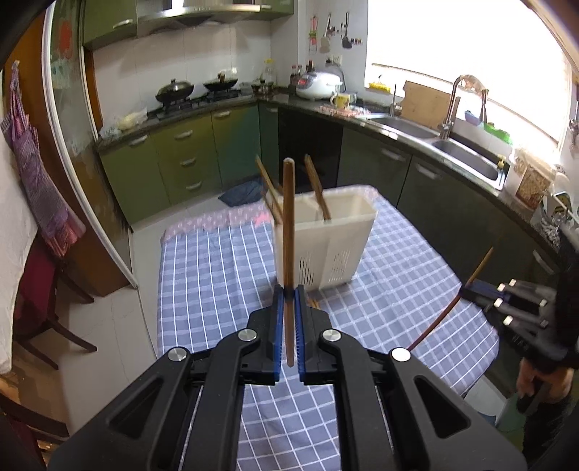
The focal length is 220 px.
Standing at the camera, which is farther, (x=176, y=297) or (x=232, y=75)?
(x=232, y=75)

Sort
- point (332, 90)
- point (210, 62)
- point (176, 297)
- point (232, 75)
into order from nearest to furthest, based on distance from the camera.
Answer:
point (176, 297)
point (332, 90)
point (210, 62)
point (232, 75)

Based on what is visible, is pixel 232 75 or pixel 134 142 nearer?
pixel 134 142

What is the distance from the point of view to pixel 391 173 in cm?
89.7

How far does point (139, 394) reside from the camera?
4.4 centimetres

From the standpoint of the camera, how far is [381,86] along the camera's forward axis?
1.167 meters

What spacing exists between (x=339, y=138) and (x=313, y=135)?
0.210 m

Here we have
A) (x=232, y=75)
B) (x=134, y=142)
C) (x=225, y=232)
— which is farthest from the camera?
(x=232, y=75)

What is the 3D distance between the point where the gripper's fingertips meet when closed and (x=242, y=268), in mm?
301

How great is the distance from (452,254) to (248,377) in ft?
3.299

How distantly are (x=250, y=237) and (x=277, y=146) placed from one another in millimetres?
1314

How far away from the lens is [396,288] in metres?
0.377

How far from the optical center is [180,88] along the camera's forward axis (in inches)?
48.96

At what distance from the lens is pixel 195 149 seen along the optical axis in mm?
1483

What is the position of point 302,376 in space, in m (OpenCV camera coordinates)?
(0.005, 0.049, 0.067)

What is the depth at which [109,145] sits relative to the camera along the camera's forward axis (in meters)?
1.046

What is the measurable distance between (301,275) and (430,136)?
3.638 feet

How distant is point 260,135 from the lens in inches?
68.41

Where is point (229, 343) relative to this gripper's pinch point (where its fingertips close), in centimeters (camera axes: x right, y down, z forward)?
(-2.1, 0.4, -5.8)

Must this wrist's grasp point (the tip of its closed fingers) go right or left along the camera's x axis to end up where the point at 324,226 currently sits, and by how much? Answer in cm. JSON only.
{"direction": "right", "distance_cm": 4.6}

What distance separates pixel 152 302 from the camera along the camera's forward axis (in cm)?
111.3

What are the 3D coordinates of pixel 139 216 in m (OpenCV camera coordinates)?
(-1.190, -0.164, 1.507)

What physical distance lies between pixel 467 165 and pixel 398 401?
3.896ft

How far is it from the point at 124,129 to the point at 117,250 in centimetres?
91.0

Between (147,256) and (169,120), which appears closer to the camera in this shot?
(169,120)

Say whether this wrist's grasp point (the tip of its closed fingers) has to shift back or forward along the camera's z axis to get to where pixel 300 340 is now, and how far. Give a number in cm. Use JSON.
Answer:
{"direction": "back", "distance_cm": 4.9}

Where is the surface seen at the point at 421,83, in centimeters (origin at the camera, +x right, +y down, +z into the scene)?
(84.6, -97.5, 96.4)
